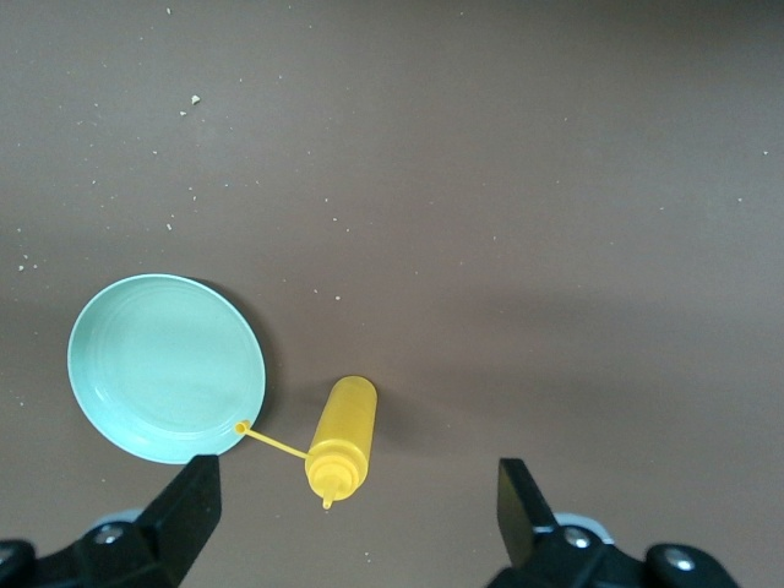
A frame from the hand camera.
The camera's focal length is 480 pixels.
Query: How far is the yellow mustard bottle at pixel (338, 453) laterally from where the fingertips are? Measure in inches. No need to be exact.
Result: Left: 1 inch.
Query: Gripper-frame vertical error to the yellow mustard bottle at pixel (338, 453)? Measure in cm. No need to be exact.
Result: You'd move 8 centimeters down.
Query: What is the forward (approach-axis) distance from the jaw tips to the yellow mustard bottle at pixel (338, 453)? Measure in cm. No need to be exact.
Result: Approximately 18 centimeters.
